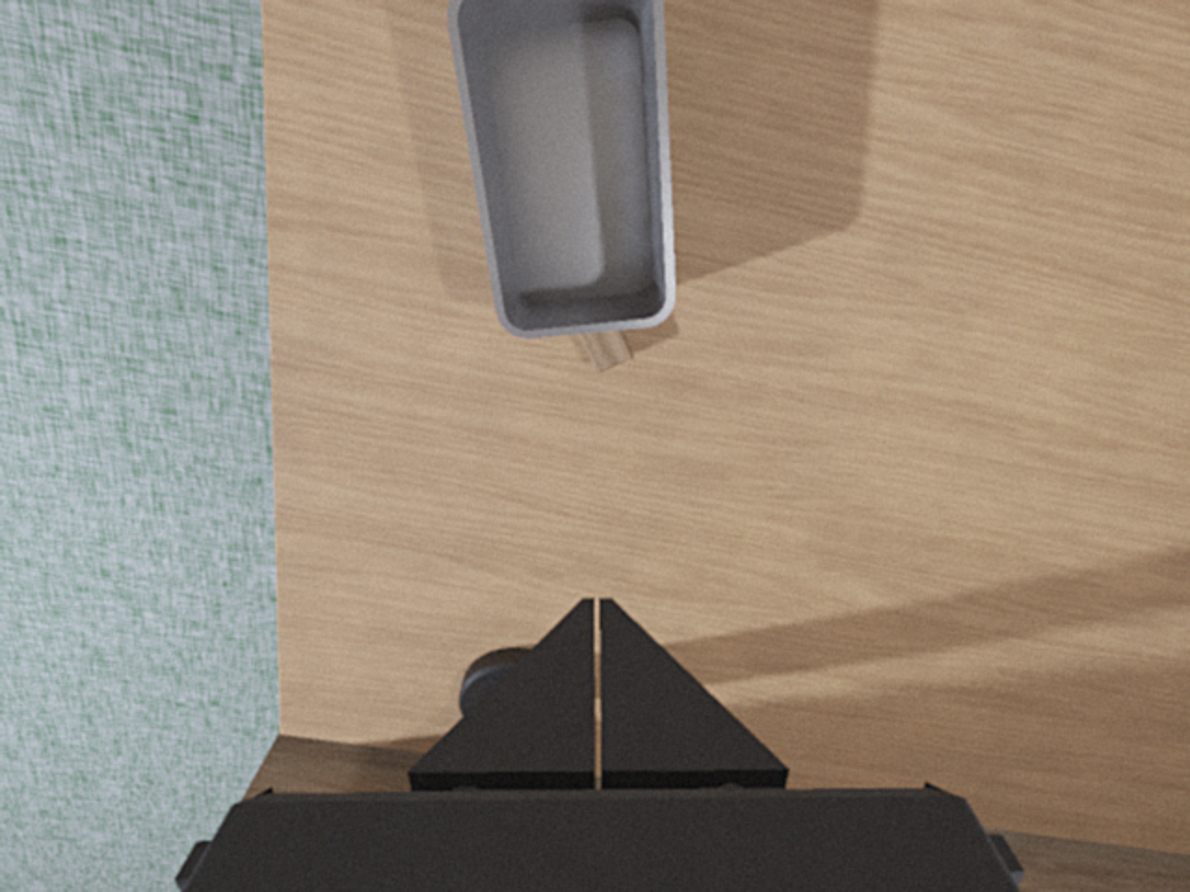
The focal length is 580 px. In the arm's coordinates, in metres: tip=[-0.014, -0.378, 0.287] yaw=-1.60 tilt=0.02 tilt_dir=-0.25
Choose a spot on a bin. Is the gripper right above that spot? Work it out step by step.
Bin: at (569, 158)
Going straight down, the gripper lands at: (593, 351)
Error right in the picture ≈ -0.012 m
Error up in the picture ≈ 0.102 m
Picture right, in the arm's axes = (cos(yaw), sin(yaw)) = (cos(-1.60), sin(-1.60)) = (-0.029, -1.000)
Picture up, in the arm's axes = (-sin(yaw), cos(yaw)) = (1.000, -0.029)
Move = error right * picture right + error up * picture up = -0.012 * (-0.029, -1.000) + 0.102 * (1.000, -0.029) = (0.102, 0.009) m
New position = tip + move = (-0.014, -0.378) + (0.102, 0.009) = (0.088, -0.369) m
Distance to move = sqrt(0.102^2 + 0.009^2) = 0.102 m
Lined up (within 0.02 m)? 0.102 >= 0.02, so no
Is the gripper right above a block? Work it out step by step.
Block: at (607, 348)
Going straight down, the gripper lands at: (593, 351)
Error right in the picture ≈ 0.008 m
Error up in the picture ≈ 0.001 m
Picture right, in the arm's axes = (cos(yaw), sin(yaw)) = (cos(-1.60), sin(-1.60)) = (-0.029, -1.000)
Picture up, in the arm's axes = (-sin(yaw), cos(yaw)) = (1.000, -0.029)
Move = error right * picture right + error up * picture up = 0.008 * (-0.029, -1.000) + 0.001 * (1.000, -0.029) = (0.001, -0.008) m
New position = tip + move = (-0.014, -0.378) + (0.001, -0.008) = (-0.013, -0.386) m
Distance to move = sqrt(0.001^2 + (-0.008)^2) = 0.008 m
Lined up (within 0.02 m)? 0.008 < 0.02, so yes
